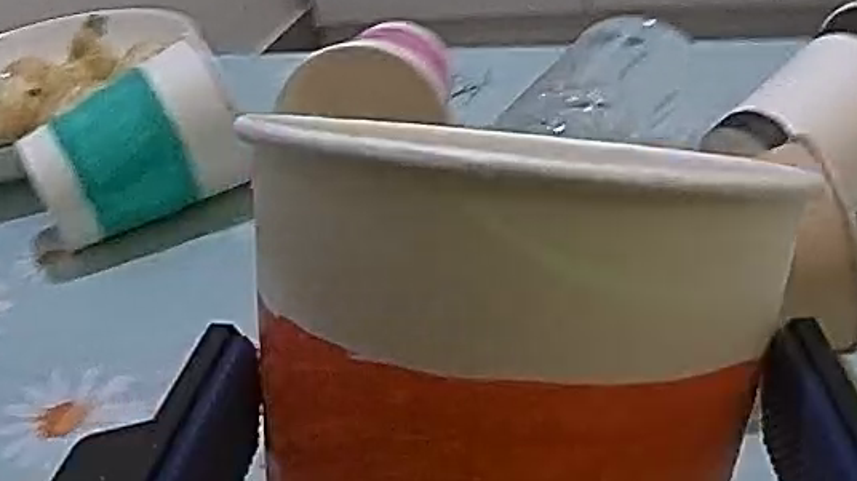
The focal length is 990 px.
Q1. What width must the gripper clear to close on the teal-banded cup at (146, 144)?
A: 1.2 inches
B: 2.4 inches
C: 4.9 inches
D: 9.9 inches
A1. B

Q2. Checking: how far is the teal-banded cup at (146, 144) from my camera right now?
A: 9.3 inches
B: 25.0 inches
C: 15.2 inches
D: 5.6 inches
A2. C

